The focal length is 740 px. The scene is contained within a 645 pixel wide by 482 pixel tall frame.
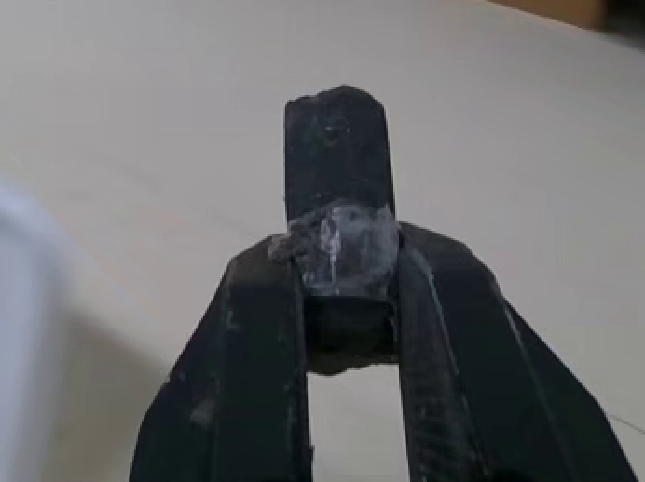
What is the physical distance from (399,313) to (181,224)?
0.229 m

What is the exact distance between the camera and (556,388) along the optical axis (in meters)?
0.070

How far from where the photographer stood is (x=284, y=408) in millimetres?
66

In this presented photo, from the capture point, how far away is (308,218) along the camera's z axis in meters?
0.094

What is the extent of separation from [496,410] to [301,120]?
54 mm

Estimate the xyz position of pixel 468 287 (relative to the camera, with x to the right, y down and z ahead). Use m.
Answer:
(0.015, 0.005, 0.079)

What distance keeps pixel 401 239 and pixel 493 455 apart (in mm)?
35

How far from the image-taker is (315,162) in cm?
10.1

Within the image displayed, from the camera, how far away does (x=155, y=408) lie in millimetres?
69

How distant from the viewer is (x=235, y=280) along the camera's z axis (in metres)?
0.081

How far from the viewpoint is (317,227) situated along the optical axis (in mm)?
93

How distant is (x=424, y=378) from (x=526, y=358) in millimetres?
11

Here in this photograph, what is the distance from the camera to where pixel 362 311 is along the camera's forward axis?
0.285 feet

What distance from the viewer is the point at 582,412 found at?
69 mm

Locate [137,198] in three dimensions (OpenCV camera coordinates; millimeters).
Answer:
(-80, -19, 315)

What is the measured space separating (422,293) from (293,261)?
0.017 meters

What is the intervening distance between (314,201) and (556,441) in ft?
0.142

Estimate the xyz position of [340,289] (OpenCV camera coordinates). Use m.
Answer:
(0.002, 0.006, 0.087)
